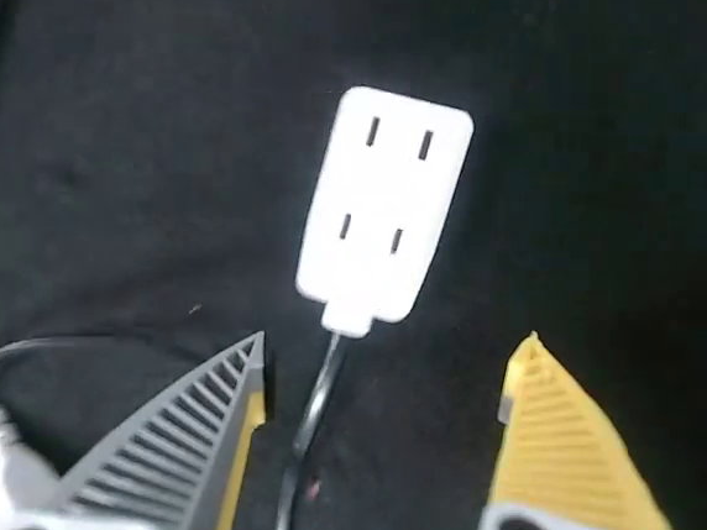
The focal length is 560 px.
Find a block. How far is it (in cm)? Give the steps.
Pixel: (383, 209)
Endpoints: (346, 333), (411, 98)
Size in pixels = √((411 - 346)² + (333 - 98)²) = 244 px
Physical size ≈ 5.6 cm
Distance from the camera = focal length × physical size / size in pixels = 560 × 5.6 / 244 = 12.9 cm
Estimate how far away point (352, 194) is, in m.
0.130
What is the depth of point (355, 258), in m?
0.132
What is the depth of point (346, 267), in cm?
13.2
